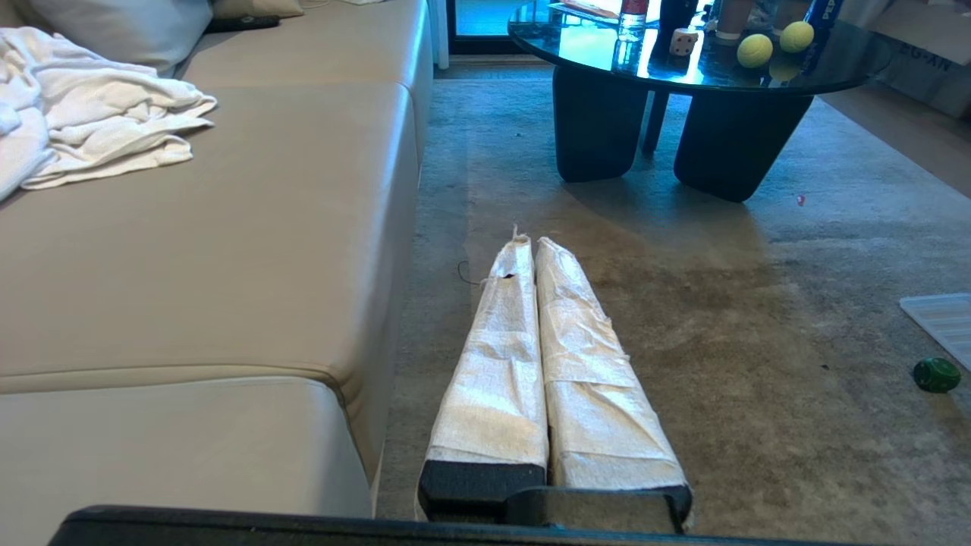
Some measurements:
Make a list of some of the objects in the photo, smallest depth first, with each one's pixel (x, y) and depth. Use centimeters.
- beige leather sofa: [217, 329], 47.5 cm
- white cloth: [69, 112], 76.2 cm
- green ball: [935, 374], 91.6 cm
- yellow ball: [753, 51], 101.5 cm
- white plastic tray: [946, 318], 107.9 cm
- white dice: [683, 40], 108.1 cm
- yellow ball: [796, 37], 109.9 cm

